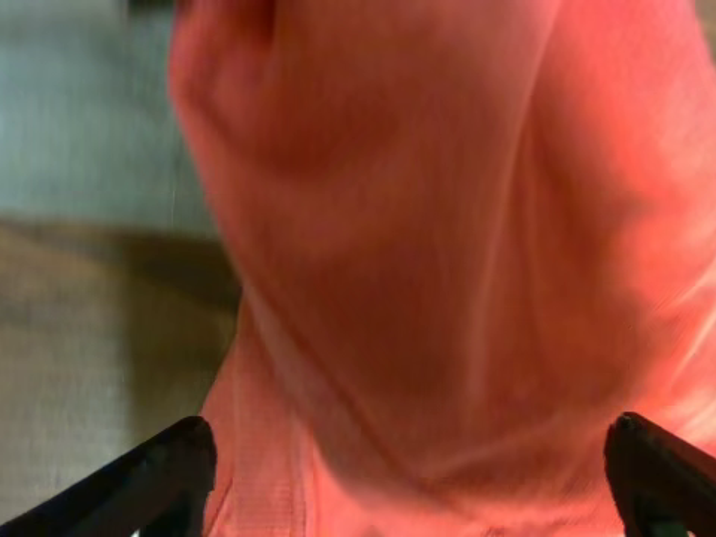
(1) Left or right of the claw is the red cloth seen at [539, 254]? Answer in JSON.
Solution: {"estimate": "right"}
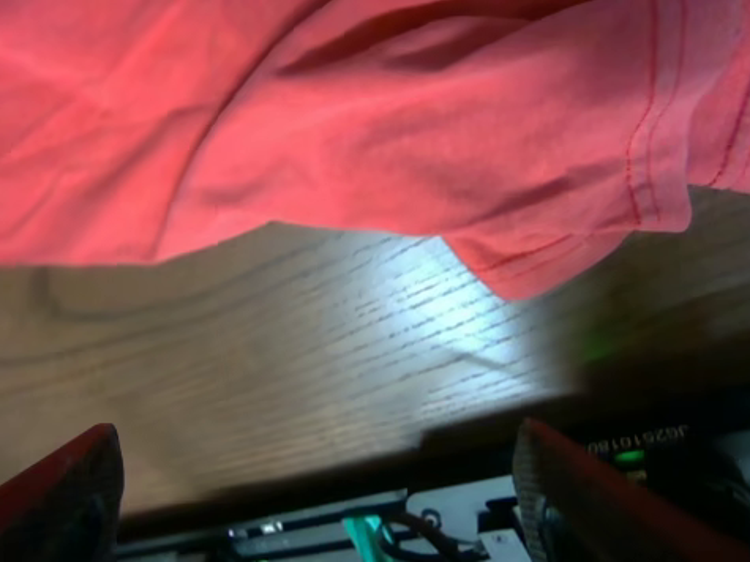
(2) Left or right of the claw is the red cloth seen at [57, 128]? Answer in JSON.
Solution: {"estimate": "left"}
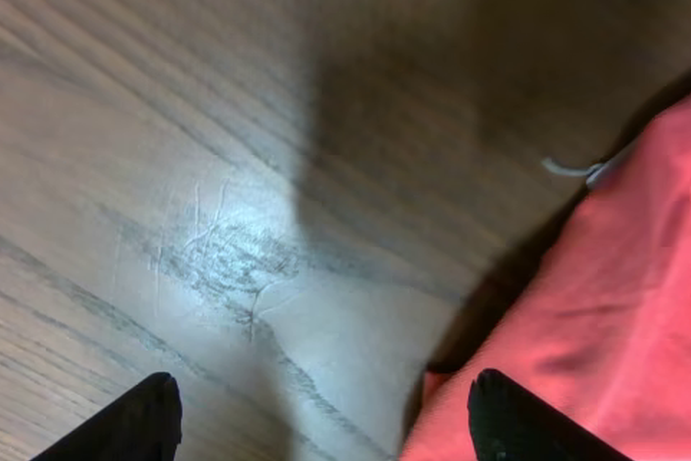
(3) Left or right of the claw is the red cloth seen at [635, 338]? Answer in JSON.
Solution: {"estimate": "right"}
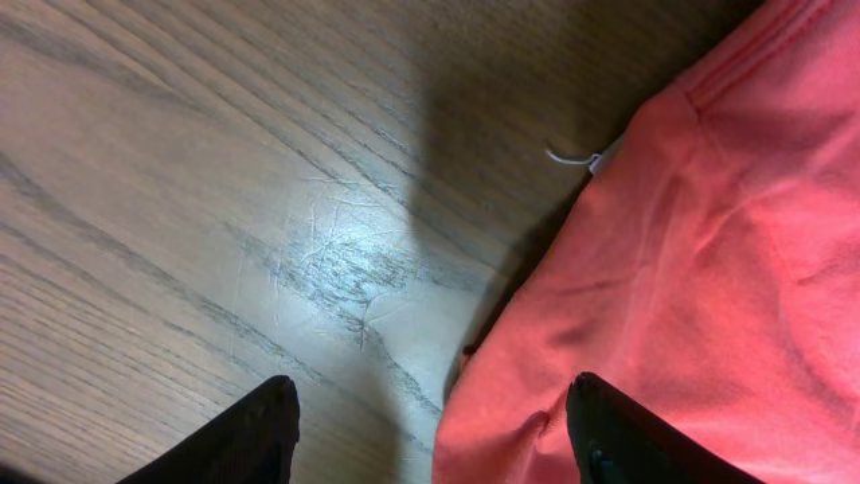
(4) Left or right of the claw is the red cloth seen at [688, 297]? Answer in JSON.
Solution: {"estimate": "right"}
